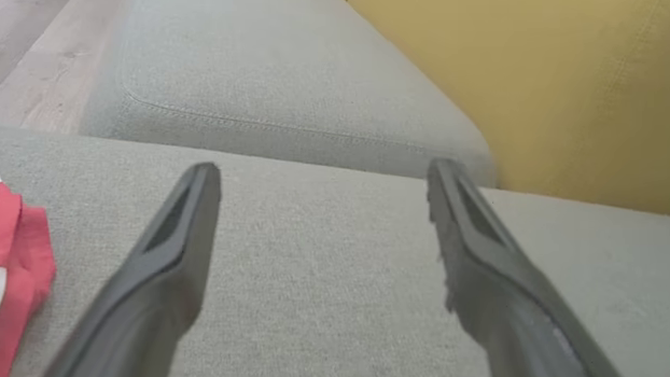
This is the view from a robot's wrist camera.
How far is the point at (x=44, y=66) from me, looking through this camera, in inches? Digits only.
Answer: 52
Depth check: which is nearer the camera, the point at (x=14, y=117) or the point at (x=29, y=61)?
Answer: point at (x=14, y=117)
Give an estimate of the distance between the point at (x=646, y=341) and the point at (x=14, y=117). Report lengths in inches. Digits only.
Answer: 46
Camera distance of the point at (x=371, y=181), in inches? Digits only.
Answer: 20
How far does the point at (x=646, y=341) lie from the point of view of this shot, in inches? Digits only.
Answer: 15
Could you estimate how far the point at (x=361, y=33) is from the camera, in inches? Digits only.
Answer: 42
